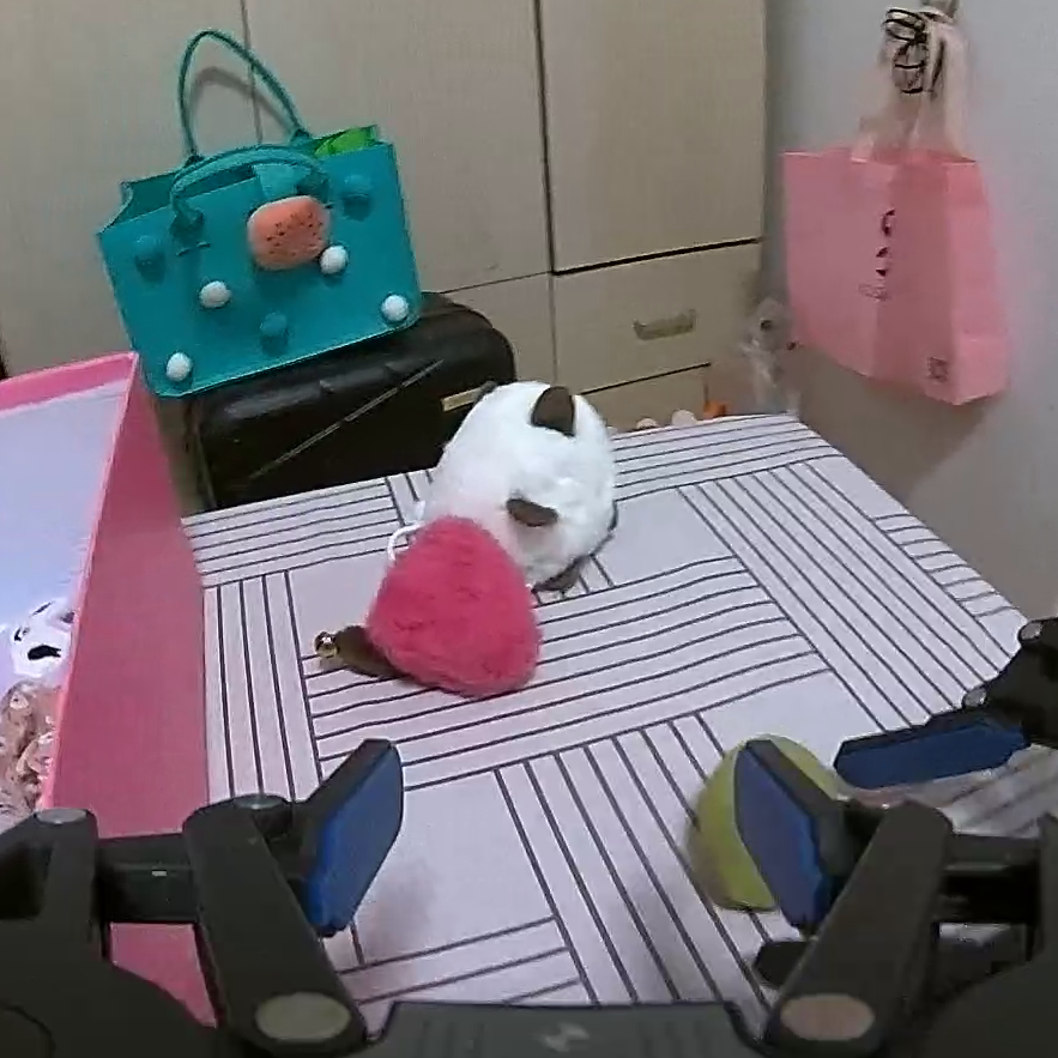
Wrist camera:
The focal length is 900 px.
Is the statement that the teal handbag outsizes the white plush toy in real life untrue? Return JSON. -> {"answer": "no"}
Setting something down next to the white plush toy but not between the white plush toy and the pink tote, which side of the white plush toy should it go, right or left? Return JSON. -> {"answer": "left"}
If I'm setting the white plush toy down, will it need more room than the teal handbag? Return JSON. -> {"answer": "no"}
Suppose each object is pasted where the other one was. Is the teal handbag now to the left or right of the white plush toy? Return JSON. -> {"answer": "right"}
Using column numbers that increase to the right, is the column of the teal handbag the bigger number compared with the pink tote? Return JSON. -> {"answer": "no"}
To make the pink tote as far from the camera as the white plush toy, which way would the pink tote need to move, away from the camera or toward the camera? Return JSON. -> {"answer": "toward the camera"}
